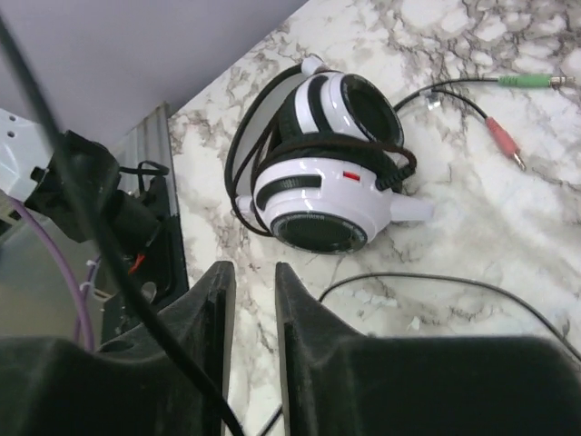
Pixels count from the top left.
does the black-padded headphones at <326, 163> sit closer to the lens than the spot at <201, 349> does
no

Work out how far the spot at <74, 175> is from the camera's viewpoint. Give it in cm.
roughly 35.8 cm

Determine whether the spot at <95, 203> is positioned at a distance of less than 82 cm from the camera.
yes

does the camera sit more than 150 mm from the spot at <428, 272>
yes

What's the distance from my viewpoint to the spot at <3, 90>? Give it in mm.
roughly 570 mm

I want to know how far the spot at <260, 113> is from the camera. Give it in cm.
roughly 41.8 cm

